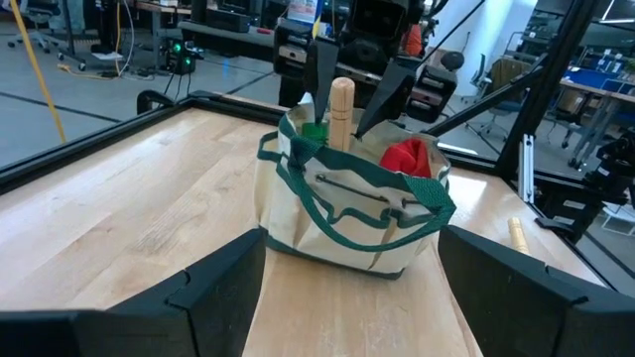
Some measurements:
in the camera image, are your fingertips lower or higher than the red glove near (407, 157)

Lower

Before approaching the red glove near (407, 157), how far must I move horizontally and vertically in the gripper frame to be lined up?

Right 0.069 metres, down 0.025 metres

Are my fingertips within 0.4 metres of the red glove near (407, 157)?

Yes

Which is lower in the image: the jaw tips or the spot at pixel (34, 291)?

The spot at pixel (34, 291)

